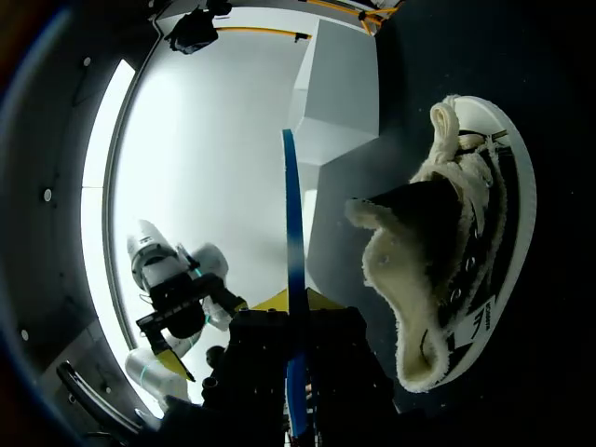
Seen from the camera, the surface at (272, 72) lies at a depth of 4 feet.
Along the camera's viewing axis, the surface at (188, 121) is 4 feet out.
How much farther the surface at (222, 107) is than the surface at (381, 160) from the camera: 3 feet.
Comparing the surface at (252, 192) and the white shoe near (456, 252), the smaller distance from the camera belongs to the white shoe near (456, 252).
